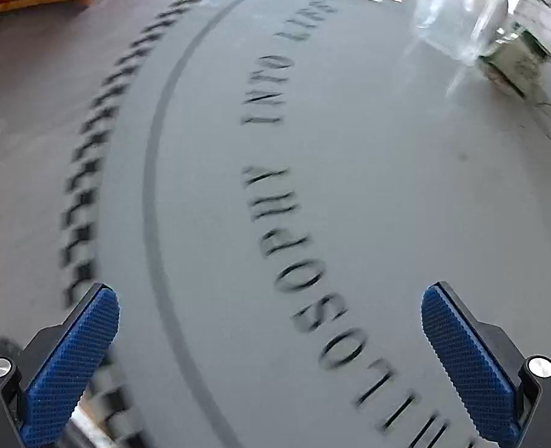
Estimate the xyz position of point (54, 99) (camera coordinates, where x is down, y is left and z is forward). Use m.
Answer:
(-0.300, 0.553, 0.781)

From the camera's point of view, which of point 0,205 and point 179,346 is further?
point 0,205

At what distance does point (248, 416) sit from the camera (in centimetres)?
14.7

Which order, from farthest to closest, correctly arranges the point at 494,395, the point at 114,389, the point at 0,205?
the point at 0,205
the point at 114,389
the point at 494,395

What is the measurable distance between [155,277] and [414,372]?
131 millimetres

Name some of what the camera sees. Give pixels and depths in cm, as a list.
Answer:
- round table (331,145): 21.9 cm

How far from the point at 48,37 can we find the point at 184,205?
1123mm

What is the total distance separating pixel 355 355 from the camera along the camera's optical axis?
0.163 m

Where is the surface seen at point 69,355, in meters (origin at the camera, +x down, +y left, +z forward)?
(0.034, 0.052, 0.081)

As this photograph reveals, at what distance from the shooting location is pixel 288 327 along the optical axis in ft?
0.550

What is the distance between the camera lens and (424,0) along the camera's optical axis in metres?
0.328

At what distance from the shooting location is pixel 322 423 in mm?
147

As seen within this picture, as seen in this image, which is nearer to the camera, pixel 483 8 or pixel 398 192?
pixel 398 192

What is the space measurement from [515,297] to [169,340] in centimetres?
18.4

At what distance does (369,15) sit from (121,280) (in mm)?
299

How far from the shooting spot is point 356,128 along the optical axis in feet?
0.745

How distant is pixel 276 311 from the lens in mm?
171

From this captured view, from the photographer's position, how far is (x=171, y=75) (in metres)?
0.241
